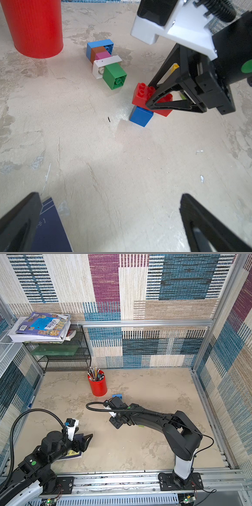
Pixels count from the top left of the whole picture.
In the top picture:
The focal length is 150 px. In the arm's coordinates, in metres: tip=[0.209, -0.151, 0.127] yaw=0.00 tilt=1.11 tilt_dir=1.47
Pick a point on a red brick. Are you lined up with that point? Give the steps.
Red brick: at (142, 94)
Going straight down, the gripper lands at: (95, 216)
Error right in the image ≈ 0.060 m
Error up in the image ≈ 0.155 m
Image right, in the arm's axes = (cos(yaw), sin(yaw)) = (cos(0.00), sin(0.00)) = (1.000, 0.000)
Image up, in the arm's axes = (-sin(yaw), cos(yaw)) = (0.000, 1.000)
Move = error right * image right + error up * image up = 0.060 * (1.000, 0.000) + 0.155 * (0.000, 1.000) = (0.060, 0.155) m
New position = tip + move = (0.209, -0.151) + (0.060, 0.155) = (0.269, 0.004) m
Distance to move = sqrt(0.060^2 + 0.155^2) = 0.166 m
Lined up (within 0.02 m)? 0.166 >= 0.02, so no
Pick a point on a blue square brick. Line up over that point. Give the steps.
Blue square brick: at (141, 116)
Going straight down, the gripper lands at: (95, 216)
Error right in the image ≈ 0.069 m
Error up in the image ≈ 0.140 m
Image right, in the arm's axes = (cos(yaw), sin(yaw)) = (cos(0.00), sin(0.00)) = (1.000, 0.000)
Image up, in the arm's axes = (-sin(yaw), cos(yaw)) = (0.000, 1.000)
Move = error right * image right + error up * image up = 0.069 * (1.000, 0.000) + 0.140 * (0.000, 1.000) = (0.069, 0.140) m
New position = tip + move = (0.209, -0.151) + (0.069, 0.140) = (0.278, -0.011) m
Distance to move = sqrt(0.069^2 + 0.140^2) = 0.156 m
Lined up before the move (within 0.02 m)? 0.156 >= 0.02, so no
